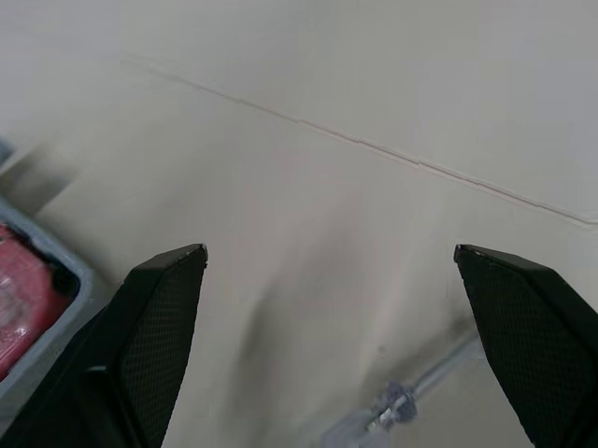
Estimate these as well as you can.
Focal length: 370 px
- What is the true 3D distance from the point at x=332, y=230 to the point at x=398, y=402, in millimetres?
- 71mm
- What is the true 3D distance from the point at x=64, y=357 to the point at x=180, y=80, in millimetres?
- 206mm
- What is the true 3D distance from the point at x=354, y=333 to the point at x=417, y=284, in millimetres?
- 32mm
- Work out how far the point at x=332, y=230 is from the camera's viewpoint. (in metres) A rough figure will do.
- 0.16m
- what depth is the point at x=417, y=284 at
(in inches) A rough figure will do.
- 5in
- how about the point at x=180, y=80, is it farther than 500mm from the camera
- no
